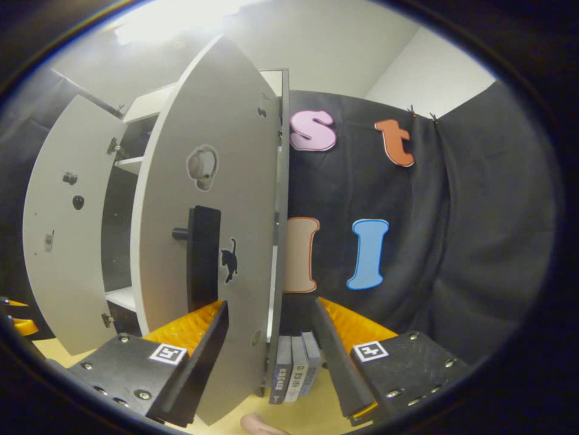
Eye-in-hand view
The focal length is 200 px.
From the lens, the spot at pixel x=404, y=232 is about 69 cm away.
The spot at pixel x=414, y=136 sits 73 cm from the camera.
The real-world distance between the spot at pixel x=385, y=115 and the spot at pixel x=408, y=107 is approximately 27 cm.
